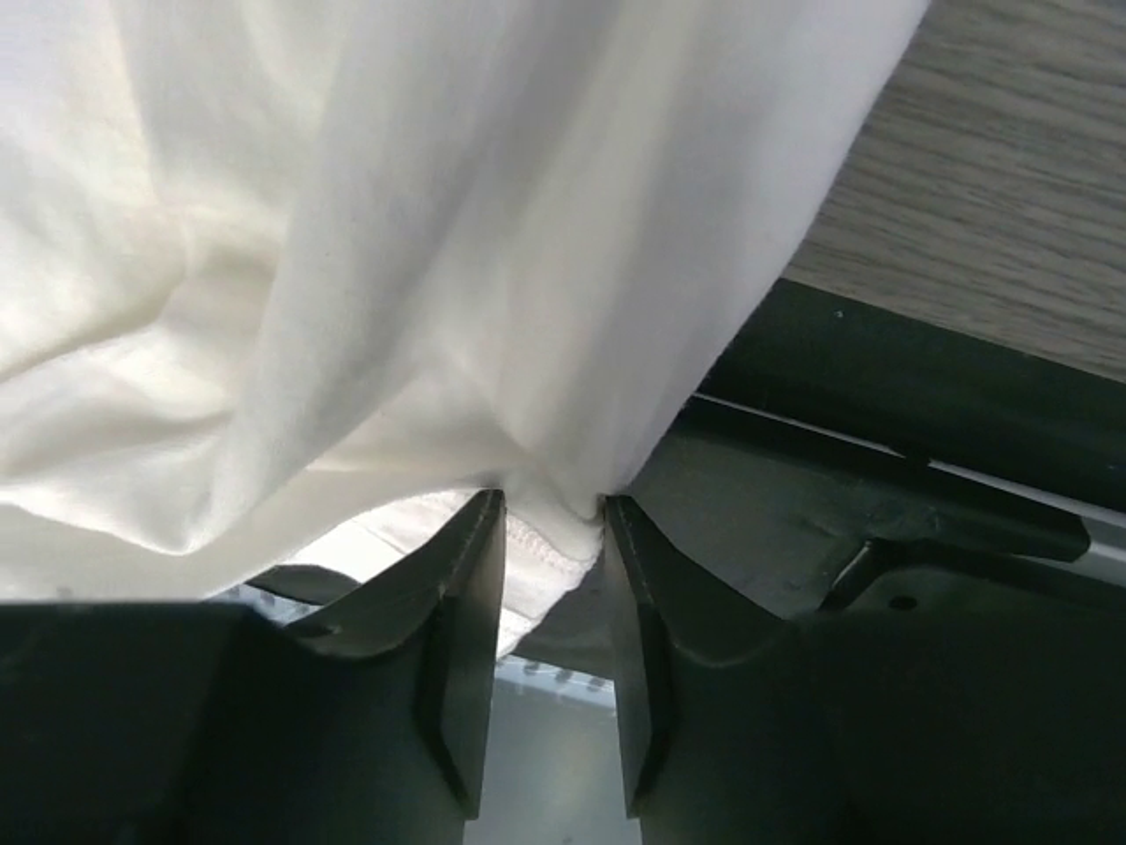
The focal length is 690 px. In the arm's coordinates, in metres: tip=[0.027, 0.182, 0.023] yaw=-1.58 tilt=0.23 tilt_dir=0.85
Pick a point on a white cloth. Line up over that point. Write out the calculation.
White cloth: at (345, 256)
Where the gripper would land: (553, 503)
Error right in the picture ≈ -0.030 m
Error up in the picture ≈ 0.061 m
Picture right, in the arm's axes = (cos(yaw), sin(yaw)) = (cos(-1.58), sin(-1.58)) = (-0.009, -1.000)
Picture up, in the arm's axes = (-sin(yaw), cos(yaw)) = (1.000, -0.009)
Move = error right × picture right + error up × picture up = -0.030 × (-0.009, -1.000) + 0.061 × (1.000, -0.009) = (0.061, 0.029) m
Target = tip + move = (0.027, 0.182) + (0.061, 0.029) = (0.088, 0.211) m
Distance to move = √(0.061² + 0.029²) = 0.068 m
Lined up before moving (within 0.02 m)? 0.068 ≥ 0.02, so no
